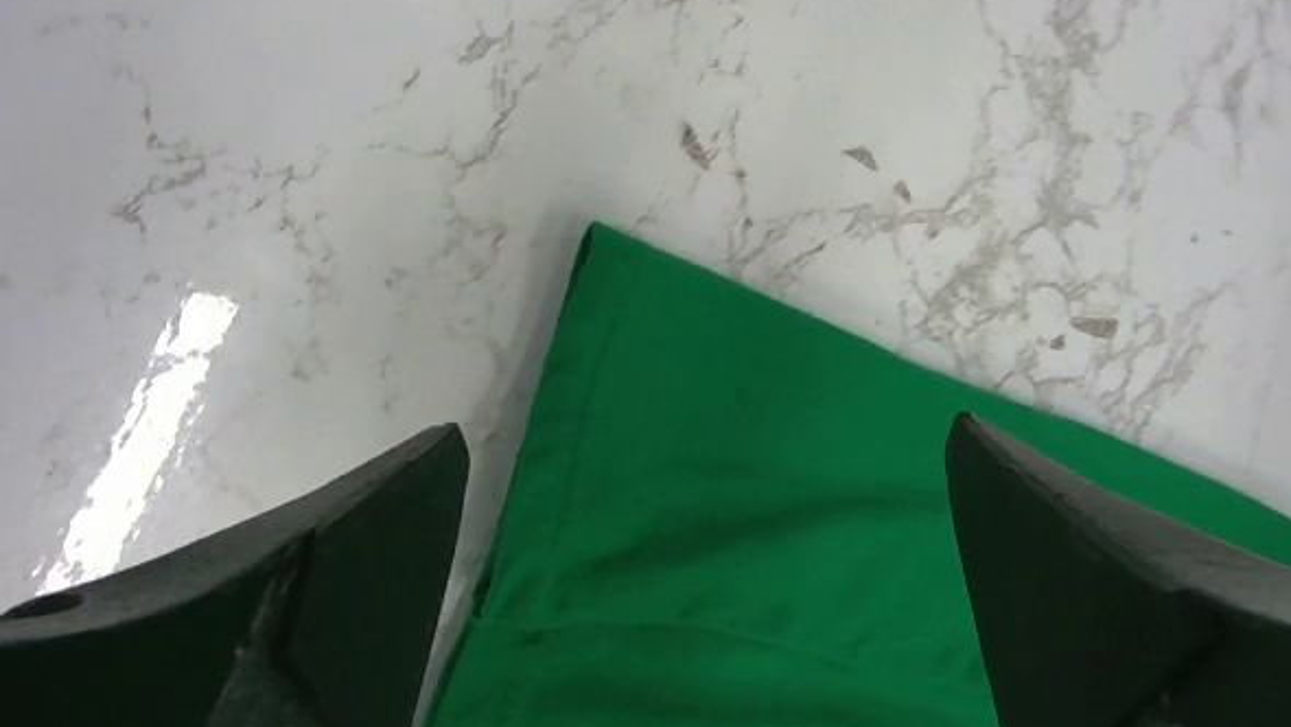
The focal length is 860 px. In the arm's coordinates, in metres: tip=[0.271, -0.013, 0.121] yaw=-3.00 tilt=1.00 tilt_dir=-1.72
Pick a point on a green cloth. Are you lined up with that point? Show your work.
Green cloth: pixel (716, 658)
Going straight down, the gripper lands at: (552, 423)
Offset right in the picture ≈ 0.052 m
Offset up in the picture ≈ -0.073 m
Picture right, in the arm's axes = (cos(yaw), sin(yaw)) = (cos(-3.00), sin(-3.00)) = (-0.990, -0.141)
Picture up, in the arm's axes = (-sin(yaw), cos(yaw)) = (0.141, -0.990)
Move = offset right * picture right + offset up * picture up = 0.052 * (-0.990, -0.141) + (-0.073) * (0.141, -0.990) = (-0.062, 0.065) m
Goal = tip + move = (0.271, -0.013) + (-0.062, 0.065) = (0.209, 0.052) m
Length of the move = sqrt((-0.062)^2 + 0.065^2) = 0.090 m
Lined up (within 0.02 m)? 0.090 >= 0.02, so no
